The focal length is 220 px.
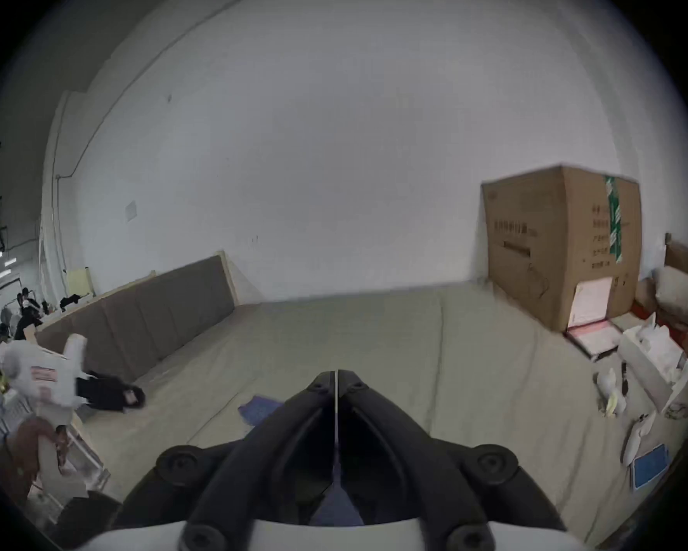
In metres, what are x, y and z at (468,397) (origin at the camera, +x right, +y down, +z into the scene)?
(0.265, 0.253, 0.369)

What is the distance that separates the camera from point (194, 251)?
51.53 inches

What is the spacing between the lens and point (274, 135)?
1.024 m

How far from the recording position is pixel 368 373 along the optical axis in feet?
1.719

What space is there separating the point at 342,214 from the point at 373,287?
0.410 m

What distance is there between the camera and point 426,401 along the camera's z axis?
393 mm

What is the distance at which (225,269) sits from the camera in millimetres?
1256

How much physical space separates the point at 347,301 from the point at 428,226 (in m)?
0.547

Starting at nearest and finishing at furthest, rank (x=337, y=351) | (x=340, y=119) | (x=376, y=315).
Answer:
(x=337, y=351), (x=376, y=315), (x=340, y=119)

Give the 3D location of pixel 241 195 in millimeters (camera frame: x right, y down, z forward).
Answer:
(-597, -474, 1148)

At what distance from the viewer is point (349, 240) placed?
1.114 m

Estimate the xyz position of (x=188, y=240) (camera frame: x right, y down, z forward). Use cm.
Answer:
(-109.5, -25.5, 129.8)

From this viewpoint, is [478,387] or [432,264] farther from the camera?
[432,264]

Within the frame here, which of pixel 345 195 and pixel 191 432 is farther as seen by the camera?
pixel 345 195

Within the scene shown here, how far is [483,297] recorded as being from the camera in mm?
805

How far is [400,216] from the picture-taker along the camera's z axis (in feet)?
3.405

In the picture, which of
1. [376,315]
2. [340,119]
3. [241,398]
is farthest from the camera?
[340,119]

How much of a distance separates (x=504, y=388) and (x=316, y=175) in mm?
1139

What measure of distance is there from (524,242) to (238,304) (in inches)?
61.55

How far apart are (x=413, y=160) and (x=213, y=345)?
124.5cm

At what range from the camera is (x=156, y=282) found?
29.71 inches

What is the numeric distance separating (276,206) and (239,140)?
0.500 meters

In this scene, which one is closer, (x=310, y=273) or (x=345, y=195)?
(x=345, y=195)
